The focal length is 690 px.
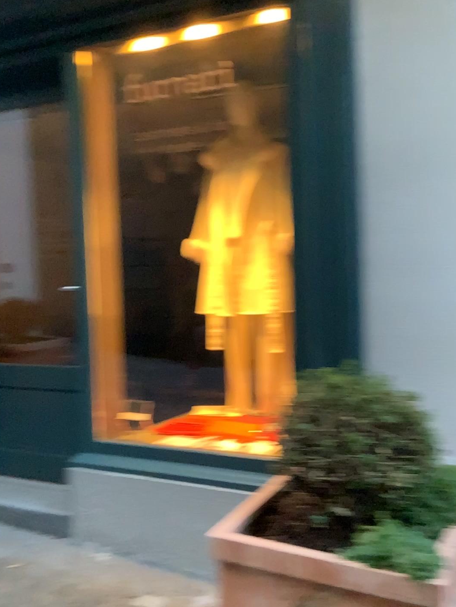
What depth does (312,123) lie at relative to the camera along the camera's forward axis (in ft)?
7.70

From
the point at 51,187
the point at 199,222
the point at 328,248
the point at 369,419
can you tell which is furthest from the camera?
the point at 199,222

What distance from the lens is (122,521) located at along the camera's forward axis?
2.85 metres

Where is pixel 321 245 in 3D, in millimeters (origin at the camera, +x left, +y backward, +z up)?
(-326, -2383, 202)

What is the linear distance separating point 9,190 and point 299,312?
1.91 meters

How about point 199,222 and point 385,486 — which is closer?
point 385,486

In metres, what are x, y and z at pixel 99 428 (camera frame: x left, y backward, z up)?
(0.56, -3.02, -0.55)

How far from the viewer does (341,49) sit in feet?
7.55

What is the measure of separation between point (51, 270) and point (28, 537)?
44.9 inches

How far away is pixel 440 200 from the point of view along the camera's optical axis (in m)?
2.24

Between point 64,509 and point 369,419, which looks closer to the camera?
point 369,419

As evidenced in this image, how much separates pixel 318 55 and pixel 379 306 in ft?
2.86

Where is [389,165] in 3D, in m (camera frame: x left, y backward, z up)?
(-0.53, -2.26, 0.46)

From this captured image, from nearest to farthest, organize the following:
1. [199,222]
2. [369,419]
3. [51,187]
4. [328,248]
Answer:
[369,419] < [328,248] < [51,187] < [199,222]

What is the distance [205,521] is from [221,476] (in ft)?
0.71

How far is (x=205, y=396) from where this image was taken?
3146 millimetres

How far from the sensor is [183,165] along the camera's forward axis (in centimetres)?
334

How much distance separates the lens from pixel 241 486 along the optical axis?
257cm

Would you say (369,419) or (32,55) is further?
(32,55)

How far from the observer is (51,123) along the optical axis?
294 centimetres

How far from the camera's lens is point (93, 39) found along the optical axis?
2.85 m

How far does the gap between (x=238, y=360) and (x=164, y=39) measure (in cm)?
142

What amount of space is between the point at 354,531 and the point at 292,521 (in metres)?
0.16
